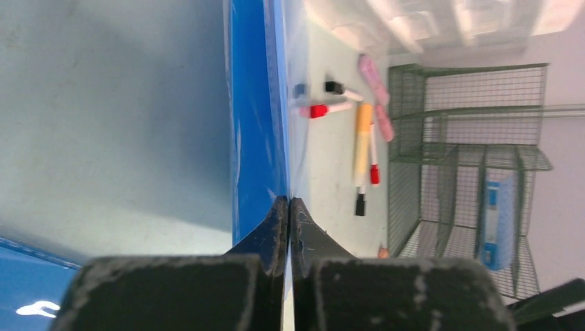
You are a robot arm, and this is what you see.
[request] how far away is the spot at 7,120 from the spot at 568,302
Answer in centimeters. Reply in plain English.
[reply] The Euclidean distance from the spot at 568,302 to the spot at 7,120 measures 48.5cm.
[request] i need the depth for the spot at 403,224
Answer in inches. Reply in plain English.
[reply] Seen from the camera, the spot at 403,224 lies at a depth of 27.5in.
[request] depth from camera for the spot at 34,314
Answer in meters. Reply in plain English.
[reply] Looking through the camera, the spot at 34,314 is about 0.124m away.
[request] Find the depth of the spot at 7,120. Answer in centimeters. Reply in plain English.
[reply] Looking through the camera, the spot at 7,120 is about 12.1cm away.
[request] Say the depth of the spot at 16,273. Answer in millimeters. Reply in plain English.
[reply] In camera coordinates, the spot at 16,273 has a depth of 121mm.
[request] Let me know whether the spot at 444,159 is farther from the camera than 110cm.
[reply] No.
